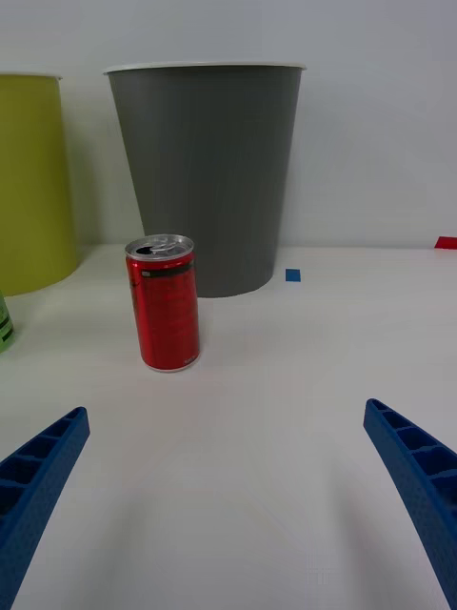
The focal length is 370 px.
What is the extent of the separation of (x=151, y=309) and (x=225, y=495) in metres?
0.140

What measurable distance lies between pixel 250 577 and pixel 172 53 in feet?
1.733

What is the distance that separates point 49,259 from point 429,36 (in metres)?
0.525

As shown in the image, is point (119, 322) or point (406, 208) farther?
point (406, 208)

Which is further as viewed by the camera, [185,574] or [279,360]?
[279,360]

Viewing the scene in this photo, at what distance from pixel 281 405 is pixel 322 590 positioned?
122mm

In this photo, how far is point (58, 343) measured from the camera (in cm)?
35.7

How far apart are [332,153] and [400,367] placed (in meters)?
0.322

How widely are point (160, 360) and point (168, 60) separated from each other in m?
0.382

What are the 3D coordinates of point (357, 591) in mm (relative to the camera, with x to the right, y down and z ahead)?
(62, 135, 175)

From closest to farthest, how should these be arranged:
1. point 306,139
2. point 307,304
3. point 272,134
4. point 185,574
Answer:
point 185,574, point 272,134, point 307,304, point 306,139

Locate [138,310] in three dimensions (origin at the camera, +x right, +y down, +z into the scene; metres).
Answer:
(-0.070, 0.003, 0.294)

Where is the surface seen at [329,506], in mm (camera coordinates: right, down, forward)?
(58, 114, 211)

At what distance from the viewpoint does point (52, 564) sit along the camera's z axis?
187mm

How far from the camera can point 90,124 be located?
500mm

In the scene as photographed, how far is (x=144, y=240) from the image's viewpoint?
0.992ft

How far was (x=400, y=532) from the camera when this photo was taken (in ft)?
0.648

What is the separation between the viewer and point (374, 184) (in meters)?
0.524

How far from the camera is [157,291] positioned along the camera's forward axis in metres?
0.278

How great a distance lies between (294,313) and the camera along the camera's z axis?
39.9 centimetres

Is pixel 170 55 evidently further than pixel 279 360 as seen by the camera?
Yes

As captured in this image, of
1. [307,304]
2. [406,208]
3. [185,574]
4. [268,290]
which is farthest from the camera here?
[406,208]

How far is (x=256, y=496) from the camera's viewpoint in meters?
0.218
